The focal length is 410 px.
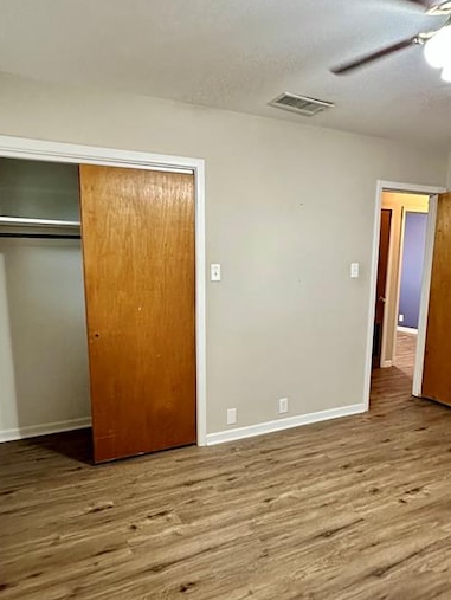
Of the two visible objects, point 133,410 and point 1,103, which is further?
point 133,410

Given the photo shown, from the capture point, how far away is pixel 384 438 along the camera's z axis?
3.34 metres

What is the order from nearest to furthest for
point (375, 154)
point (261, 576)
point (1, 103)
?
point (261, 576) → point (1, 103) → point (375, 154)

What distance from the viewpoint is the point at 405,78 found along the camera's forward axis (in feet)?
8.20

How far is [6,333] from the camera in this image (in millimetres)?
3271

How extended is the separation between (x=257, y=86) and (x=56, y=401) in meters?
2.86

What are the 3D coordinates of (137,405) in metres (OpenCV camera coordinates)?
(-0.65, 0.79, 2.97)

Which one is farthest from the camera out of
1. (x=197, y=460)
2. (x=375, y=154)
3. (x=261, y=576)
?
(x=375, y=154)

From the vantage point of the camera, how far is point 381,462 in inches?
115

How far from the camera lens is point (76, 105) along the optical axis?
2611mm

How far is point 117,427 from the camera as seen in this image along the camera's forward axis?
292 centimetres

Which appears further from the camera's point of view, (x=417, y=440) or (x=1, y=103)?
(x=417, y=440)

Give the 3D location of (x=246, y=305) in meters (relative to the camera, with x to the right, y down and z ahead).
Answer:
(0.16, 0.06, 3.28)

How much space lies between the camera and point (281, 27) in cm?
199

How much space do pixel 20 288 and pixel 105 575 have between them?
90.5 inches

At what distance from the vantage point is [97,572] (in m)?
1.84

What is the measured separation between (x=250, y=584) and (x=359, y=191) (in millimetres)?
3087

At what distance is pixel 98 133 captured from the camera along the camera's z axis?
2685 mm

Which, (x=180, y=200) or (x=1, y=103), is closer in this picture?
(x=1, y=103)

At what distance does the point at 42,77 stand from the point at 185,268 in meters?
1.43

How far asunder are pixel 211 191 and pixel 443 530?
100 inches

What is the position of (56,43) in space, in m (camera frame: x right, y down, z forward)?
(-0.83, -1.24, 2.09)

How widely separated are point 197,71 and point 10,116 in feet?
3.66
